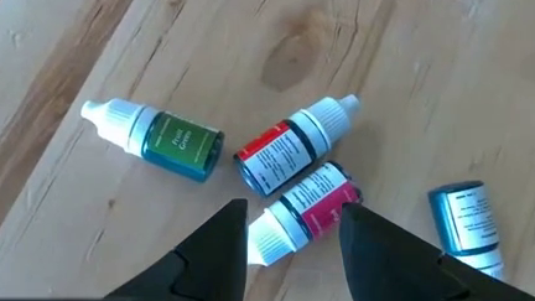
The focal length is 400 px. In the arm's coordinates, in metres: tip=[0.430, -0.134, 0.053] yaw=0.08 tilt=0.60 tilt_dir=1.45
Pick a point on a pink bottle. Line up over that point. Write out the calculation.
Pink bottle: at (299, 209)
Going straight down, the gripper lands at: (287, 226)
Error right in the picture ≈ 0.003 m
Error up in the picture ≈ 0.005 m
Picture right, in the arm's axes = (cos(yaw), sin(yaw)) = (cos(0.08), sin(0.08)) = (0.997, 0.080)
Picture up, in the arm's axes = (-sin(yaw), cos(yaw)) = (-0.080, 0.997)
Move = error right × picture right + error up × picture up = 0.003 × (0.997, 0.080) + 0.005 × (-0.080, 0.997) = (0.003, 0.005) m
Target = tip + move = (0.430, -0.134) + (0.003, 0.005) = (0.433, -0.129) m
Distance to move = √(0.003² + 0.005²) = 0.006 m
Already lined up (within 0.02 m)? 0.006 < 0.02, so yes
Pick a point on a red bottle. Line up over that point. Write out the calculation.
Red bottle: at (292, 148)
Going straight down, the gripper lands at: (287, 226)
Error right in the picture ≈ 0.002 m
Error up in the picture ≈ 0.026 m
Picture right, in the arm's axes = (cos(yaw), sin(yaw)) = (cos(0.08), sin(0.08)) = (0.997, 0.080)
Picture up, in the arm's axes = (-sin(yaw), cos(yaw)) = (-0.080, 0.997)
Move = error right × picture right + error up × picture up = 0.002 × (0.997, 0.080) + 0.026 × (-0.080, 0.997) = (0.000, 0.026) m
Target = tip + move = (0.430, -0.134) + (0.000, 0.026) = (0.430, -0.108) m
Distance to move = √(0.000² + 0.026²) = 0.026 m
Already lined up (within 0.02 m)? 0.026 ≥ 0.02, so no
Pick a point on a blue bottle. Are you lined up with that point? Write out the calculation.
Blue bottle: at (466, 223)
Going straight down, the gripper lands at: (287, 226)
Error right in the picture ≈ 0.063 m
Error up in the picture ≈ 0.001 m
Picture right, in the arm's axes = (cos(yaw), sin(yaw)) = (cos(0.08), sin(0.08)) = (0.997, 0.080)
Picture up, in the arm's axes = (-sin(yaw), cos(yaw)) = (-0.080, 0.997)
Move = error right × picture right + error up × picture up = 0.063 × (0.997, 0.080) + 0.001 × (-0.080, 0.997) = (0.063, 0.006) m
Target = tip + move = (0.430, -0.134) + (0.063, 0.006) = (0.493, -0.128) m
Distance to move = √(0.063² + 0.006²) = 0.063 m
Lined up (within 0.02 m)? 0.063 ≥ 0.02, so no
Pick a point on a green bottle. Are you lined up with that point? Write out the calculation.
Green bottle: at (157, 139)
Going straight down, the gripper lands at: (287, 226)
Error right in the picture ≈ -0.044 m
Error up in the picture ≈ 0.029 m
Picture right, in the arm's axes = (cos(yaw), sin(yaw)) = (cos(0.08), sin(0.08)) = (0.997, 0.080)
Picture up, in the arm's axes = (-sin(yaw), cos(yaw)) = (-0.080, 0.997)
Move = error right × picture right + error up × picture up = -0.044 × (0.997, 0.080) + 0.029 × (-0.080, 0.997) = (-0.046, 0.025) m
Target = tip + move = (0.430, -0.134) + (-0.046, 0.025) = (0.384, -0.109) m
Distance to move = √((-0.046)² + 0.025²) = 0.052 m
Lined up (within 0.02 m)? 0.052 ≥ 0.02, so no
